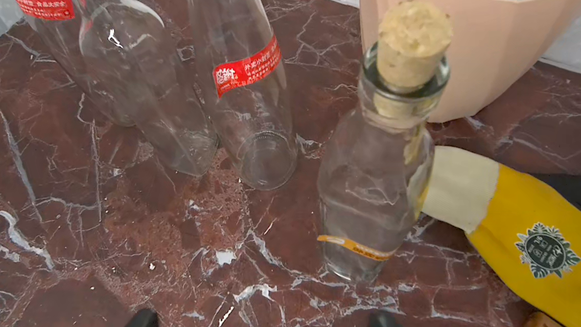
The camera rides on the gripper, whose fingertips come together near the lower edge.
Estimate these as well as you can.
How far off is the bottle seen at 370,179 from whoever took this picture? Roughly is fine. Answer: Roughly 17 cm from the viewpoint.
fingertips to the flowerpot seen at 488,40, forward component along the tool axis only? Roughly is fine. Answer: 20 cm or so.
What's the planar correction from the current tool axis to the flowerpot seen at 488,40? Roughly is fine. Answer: Shift it 17 cm to the right and 3 cm up.
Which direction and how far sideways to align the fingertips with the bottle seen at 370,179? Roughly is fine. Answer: That's 5 cm to the right.
